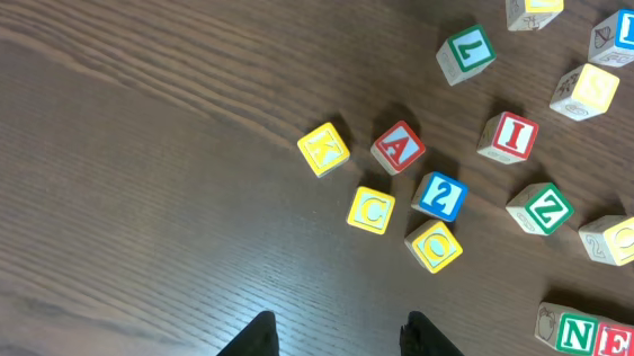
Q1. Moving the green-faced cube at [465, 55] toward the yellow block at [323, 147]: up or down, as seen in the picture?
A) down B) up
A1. A

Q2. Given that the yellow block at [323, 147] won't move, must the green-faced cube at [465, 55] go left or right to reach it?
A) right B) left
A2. B

